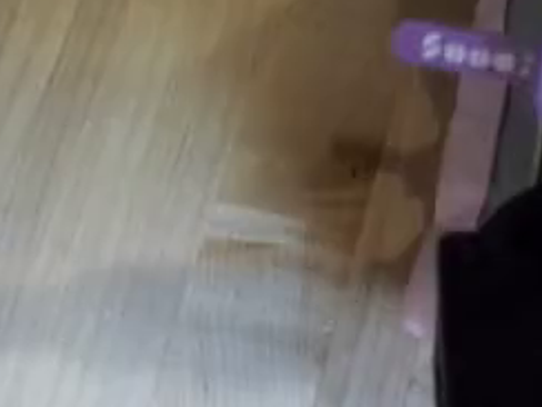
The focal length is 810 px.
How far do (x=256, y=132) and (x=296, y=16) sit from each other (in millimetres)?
42

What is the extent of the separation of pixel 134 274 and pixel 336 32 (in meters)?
0.101

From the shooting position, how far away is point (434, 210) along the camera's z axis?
0.258 m

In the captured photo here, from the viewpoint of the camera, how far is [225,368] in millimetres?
253

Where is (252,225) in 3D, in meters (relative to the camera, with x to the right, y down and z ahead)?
(-0.005, 0.007, 0.260)

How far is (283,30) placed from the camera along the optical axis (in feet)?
0.889

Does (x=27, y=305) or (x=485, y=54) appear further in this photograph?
(x=27, y=305)

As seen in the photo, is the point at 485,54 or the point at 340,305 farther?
the point at 340,305

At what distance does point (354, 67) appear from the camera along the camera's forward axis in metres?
0.268

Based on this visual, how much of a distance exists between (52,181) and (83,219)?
1.5 cm

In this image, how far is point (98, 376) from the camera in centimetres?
25.5

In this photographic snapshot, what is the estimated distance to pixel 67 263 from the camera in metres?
0.261

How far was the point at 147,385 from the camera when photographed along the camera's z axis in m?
0.253

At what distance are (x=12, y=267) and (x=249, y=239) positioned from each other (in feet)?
0.229

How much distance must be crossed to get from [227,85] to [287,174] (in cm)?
3.5

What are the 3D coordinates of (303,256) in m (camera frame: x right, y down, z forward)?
(0.011, 0.017, 0.258)

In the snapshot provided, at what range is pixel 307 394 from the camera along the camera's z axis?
0.824 ft

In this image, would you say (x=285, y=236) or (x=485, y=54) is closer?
(x=485, y=54)

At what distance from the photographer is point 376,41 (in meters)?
0.269

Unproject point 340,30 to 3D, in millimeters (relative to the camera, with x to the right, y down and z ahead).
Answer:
(24, -58, 270)

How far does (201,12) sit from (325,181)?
0.070 metres
